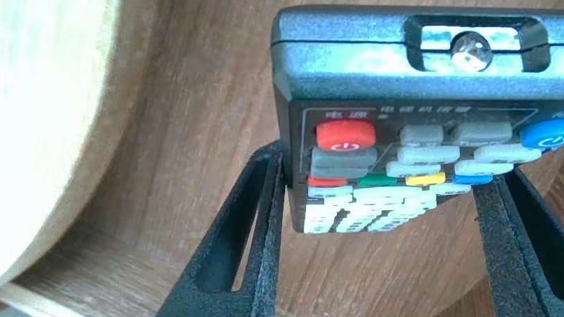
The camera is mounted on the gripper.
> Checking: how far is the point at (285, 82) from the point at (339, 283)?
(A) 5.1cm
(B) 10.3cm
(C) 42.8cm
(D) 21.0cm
D
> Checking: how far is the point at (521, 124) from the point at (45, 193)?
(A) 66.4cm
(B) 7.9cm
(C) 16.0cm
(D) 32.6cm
C
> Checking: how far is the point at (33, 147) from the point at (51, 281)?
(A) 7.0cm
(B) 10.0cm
B
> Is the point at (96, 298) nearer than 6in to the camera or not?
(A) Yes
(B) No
B
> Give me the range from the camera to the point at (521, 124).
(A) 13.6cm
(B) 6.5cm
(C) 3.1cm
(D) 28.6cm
B
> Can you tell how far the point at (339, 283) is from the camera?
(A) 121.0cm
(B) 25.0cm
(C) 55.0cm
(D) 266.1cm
B
